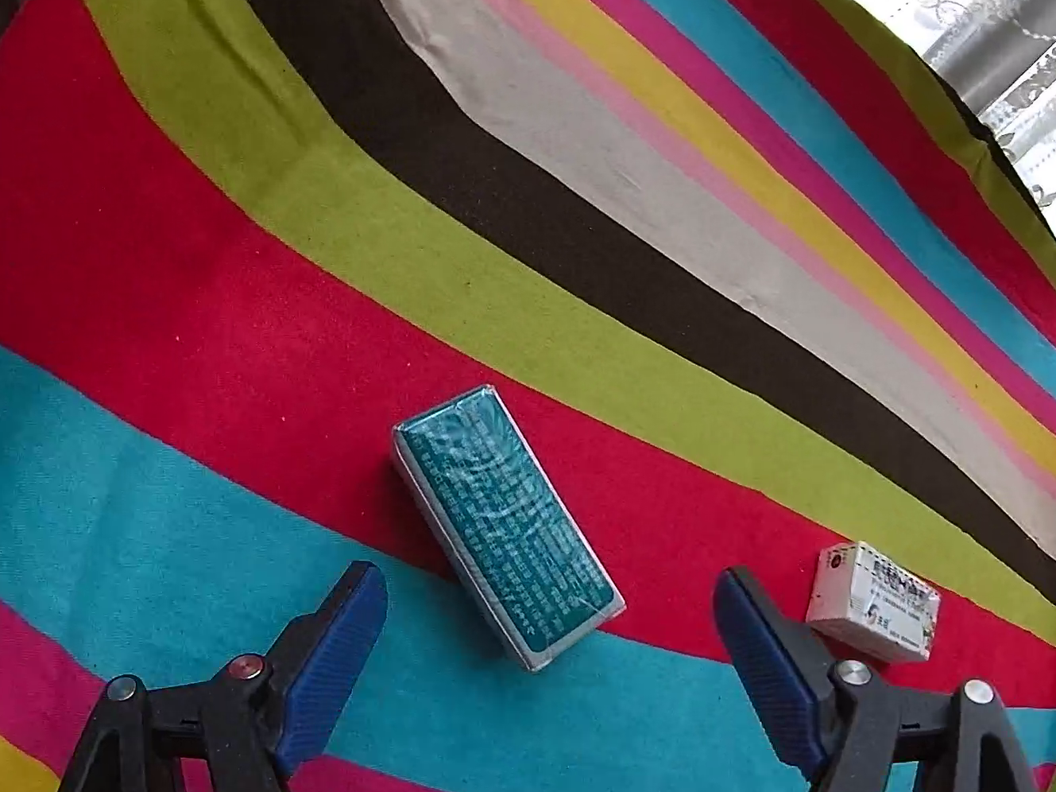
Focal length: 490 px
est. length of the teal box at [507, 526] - 2.7 in
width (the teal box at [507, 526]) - 1.3 in
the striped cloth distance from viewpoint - 3.9 in
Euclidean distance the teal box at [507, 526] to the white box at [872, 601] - 5.7 in
